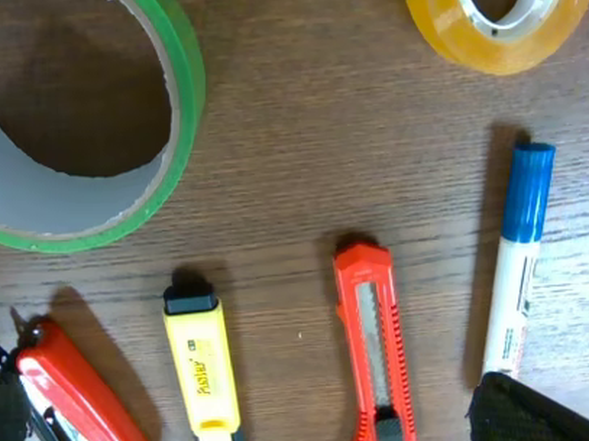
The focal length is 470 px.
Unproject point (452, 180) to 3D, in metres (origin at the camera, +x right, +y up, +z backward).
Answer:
(0.064, 0.016, -0.199)

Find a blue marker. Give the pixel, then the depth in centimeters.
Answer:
(514, 281), 20.5 centimeters

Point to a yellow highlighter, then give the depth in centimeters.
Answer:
(201, 388), 21.4 centimeters

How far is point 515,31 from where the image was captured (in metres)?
0.16

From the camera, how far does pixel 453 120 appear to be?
18.8 centimetres

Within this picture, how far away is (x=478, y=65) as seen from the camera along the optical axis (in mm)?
162

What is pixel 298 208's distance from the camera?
0.20 meters

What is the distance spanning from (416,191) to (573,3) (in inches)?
3.17

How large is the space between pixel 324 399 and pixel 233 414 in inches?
1.93

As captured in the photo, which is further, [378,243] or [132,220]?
[378,243]

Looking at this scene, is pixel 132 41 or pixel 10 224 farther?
pixel 132 41

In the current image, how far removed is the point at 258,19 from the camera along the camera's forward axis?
0.17 m

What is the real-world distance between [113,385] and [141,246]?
81 millimetres

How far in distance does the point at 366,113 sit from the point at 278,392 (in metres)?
0.14

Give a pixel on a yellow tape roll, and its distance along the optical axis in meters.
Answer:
(472,41), 0.158 meters

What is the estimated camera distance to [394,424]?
0.24m

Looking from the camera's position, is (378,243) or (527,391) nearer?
(527,391)

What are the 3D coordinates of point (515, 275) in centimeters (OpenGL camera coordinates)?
(9.2, -2.3, -20.4)

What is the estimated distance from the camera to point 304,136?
18.4cm

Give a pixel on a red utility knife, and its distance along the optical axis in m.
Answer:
[379, 359], 0.226 m

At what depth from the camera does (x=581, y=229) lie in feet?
0.70
